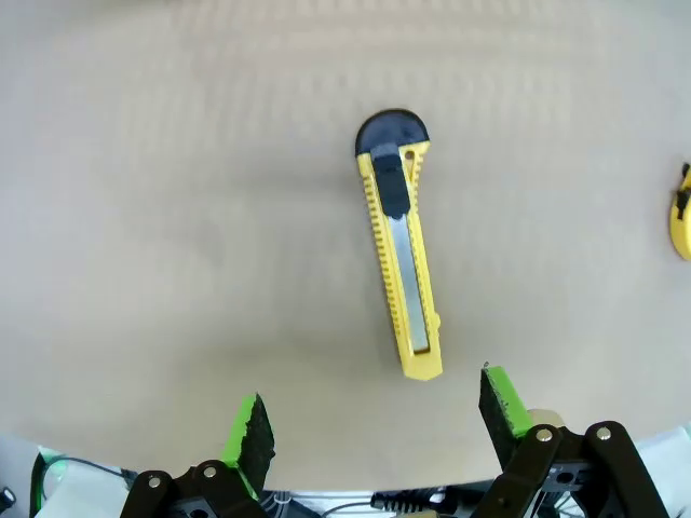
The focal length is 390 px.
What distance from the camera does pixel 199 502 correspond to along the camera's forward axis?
7.9 cm

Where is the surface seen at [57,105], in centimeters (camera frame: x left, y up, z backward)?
(18.3, 10.0, -18.8)

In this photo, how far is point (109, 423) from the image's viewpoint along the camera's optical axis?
0.24 meters

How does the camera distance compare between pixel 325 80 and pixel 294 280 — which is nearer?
pixel 325 80

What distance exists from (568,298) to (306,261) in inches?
6.23

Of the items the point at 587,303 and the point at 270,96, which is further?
the point at 587,303

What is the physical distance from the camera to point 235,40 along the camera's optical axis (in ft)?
0.59

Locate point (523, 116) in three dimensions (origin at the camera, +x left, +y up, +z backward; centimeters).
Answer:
(-9.8, 7.9, -18.8)

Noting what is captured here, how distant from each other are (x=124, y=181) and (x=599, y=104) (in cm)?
28.3

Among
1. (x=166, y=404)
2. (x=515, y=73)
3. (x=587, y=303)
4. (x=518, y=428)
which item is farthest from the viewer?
(x=166, y=404)

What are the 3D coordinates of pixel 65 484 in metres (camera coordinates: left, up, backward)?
(0.358, -0.287, -0.350)

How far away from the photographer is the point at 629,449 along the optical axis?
2.87 inches

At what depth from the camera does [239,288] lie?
0.21m

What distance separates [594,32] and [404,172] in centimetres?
15.6

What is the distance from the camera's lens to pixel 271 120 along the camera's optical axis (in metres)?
0.19

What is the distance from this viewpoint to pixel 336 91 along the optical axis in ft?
0.62

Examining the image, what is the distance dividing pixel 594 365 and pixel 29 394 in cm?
43.6

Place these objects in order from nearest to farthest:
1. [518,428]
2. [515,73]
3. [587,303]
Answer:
[518,428], [515,73], [587,303]

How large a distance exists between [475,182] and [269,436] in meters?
0.16

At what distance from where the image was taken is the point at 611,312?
0.21m

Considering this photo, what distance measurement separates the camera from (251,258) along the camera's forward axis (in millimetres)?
208

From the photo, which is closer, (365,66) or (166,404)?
(365,66)

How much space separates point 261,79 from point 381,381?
182 mm
